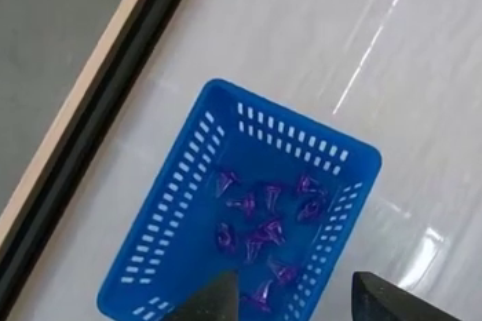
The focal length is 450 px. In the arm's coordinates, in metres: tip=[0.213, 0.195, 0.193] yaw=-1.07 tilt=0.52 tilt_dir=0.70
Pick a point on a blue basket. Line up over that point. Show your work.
Blue basket: pixel (172, 252)
Spot straight below the gripper: (304, 286)
Offset right in the image ≈ -0.089 m
Offset up in the image ≈ 0.023 m
Image right, in the arm's axes = (cos(yaw), sin(yaw)) = (cos(-1.07), sin(-1.07)) = (0.480, -0.877)
Image up, in the arm's axes = (-sin(yaw), cos(yaw)) = (0.877, 0.480)
Move = offset right · image right + offset up · image up = -0.089 · (0.480, -0.877) + 0.023 · (0.877, 0.480) = (-0.023, 0.089) m
Target = tip + move = (0.213, 0.195) + (-0.023, 0.089) = (0.190, 0.284) m
Length of the move = √((-0.023)² + 0.089²) = 0.092 m
Already lined up (within 0.02 m)? 0.092 ≥ 0.02, so no
